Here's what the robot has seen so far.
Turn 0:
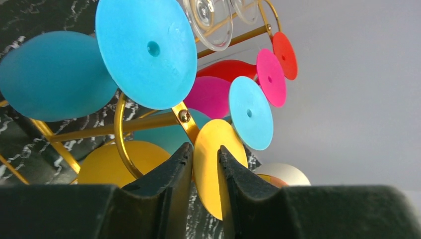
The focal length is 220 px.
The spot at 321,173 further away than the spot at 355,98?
yep

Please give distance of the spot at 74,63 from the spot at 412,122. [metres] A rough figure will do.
It comes to 0.78 m.

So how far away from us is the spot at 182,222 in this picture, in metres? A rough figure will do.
Its depth is about 0.11 m.

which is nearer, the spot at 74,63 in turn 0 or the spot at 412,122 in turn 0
It looks like the spot at 74,63 in turn 0 is nearer.

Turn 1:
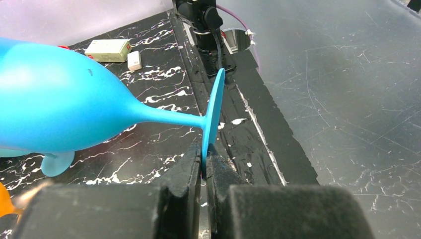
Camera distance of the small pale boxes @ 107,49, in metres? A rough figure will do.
Close to 0.56 m.

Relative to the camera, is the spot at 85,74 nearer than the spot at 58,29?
yep

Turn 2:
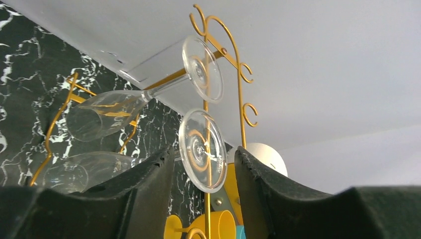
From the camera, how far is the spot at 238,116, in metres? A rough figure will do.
About 0.78 m from the camera.

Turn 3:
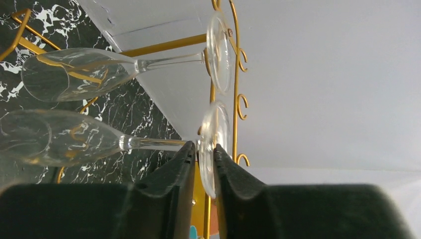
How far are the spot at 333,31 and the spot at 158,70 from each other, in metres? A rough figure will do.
Estimated: 0.44 m.

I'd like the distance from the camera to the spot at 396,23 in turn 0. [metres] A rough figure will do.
0.41 m or so.

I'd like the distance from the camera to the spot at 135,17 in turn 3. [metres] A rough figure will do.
Around 0.48 m.

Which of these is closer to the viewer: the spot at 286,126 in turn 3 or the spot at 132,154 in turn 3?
The spot at 132,154 in turn 3 is the nearer one.

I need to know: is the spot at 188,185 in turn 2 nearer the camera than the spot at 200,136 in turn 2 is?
nope

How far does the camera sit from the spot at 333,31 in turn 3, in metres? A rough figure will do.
It's roughly 0.46 m from the lens.

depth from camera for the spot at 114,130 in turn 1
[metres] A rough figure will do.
It's 0.15 m away.

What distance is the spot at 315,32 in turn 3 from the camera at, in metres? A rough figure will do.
It's roughly 0.46 m from the lens.

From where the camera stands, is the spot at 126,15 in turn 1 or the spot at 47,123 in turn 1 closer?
The spot at 47,123 in turn 1, it seems.

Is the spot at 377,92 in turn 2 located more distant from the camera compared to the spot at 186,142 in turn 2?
yep

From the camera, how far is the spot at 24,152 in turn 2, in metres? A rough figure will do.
The spot at 24,152 in turn 2 sits about 0.35 m away.

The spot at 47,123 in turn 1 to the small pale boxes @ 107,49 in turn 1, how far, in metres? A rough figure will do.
Straight line: 0.50 m.

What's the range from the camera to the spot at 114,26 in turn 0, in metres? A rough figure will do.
It's 0.10 m away.

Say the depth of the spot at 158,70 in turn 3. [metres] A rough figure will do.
0.61 m from the camera.

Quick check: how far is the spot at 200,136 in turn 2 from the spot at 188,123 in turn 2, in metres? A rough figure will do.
roughly 0.02 m

